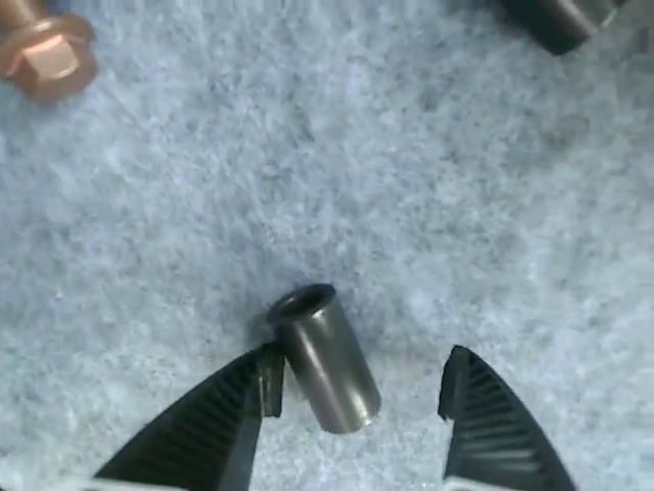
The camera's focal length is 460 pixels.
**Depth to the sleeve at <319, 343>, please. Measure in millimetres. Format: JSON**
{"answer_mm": 113}

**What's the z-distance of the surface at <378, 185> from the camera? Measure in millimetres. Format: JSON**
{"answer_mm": 113}

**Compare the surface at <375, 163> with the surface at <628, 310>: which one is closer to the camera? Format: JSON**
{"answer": "surface at <375, 163>"}

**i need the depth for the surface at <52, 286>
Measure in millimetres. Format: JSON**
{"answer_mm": 114}

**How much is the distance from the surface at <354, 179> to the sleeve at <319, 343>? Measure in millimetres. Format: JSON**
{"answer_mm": 41}

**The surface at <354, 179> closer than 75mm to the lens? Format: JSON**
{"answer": false}

